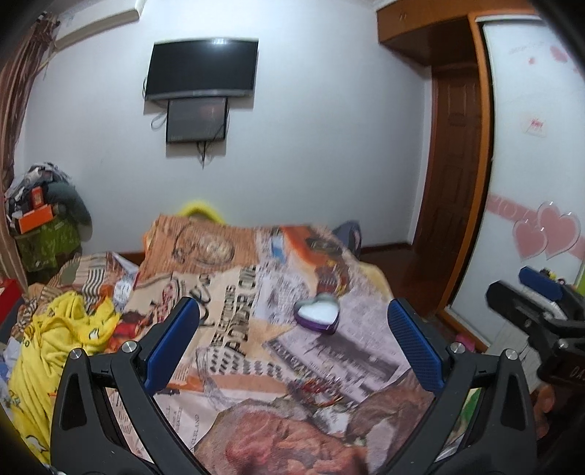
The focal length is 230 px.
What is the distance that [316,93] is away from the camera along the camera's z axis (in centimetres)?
140.3

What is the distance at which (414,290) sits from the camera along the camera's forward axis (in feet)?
5.177

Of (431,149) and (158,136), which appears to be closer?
(158,136)

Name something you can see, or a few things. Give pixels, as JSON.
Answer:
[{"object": "yellow garment", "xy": [62, 329]}]

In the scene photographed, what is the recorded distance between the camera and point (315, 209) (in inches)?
68.80

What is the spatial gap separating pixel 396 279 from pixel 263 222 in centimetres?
118.9

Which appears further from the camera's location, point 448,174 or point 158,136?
point 448,174

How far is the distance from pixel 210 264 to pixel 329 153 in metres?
1.309

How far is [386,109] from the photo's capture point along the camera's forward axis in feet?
5.313

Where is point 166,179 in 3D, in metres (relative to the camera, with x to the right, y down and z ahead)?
(-0.845, -0.371, 1.302)

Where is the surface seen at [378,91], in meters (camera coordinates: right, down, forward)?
(0.730, -1.228, 1.532)

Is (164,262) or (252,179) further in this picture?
(252,179)

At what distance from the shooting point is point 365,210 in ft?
6.297

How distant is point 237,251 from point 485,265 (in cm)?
128.1

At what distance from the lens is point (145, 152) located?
3.863 feet

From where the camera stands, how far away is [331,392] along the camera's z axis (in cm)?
27.9

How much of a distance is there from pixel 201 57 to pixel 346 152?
128.5 cm

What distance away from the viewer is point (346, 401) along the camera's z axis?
25.6 centimetres
